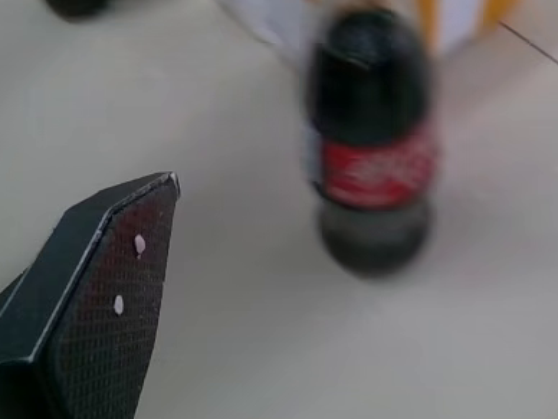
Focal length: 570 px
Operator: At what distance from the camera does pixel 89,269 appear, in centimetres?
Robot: 6.8
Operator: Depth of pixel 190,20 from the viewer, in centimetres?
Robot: 39.8
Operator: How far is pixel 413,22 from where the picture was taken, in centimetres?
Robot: 18.2
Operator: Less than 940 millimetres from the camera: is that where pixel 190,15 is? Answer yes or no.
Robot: Yes
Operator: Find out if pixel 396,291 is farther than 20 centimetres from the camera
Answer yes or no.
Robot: Yes
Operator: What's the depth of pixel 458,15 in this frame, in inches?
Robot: 12.0
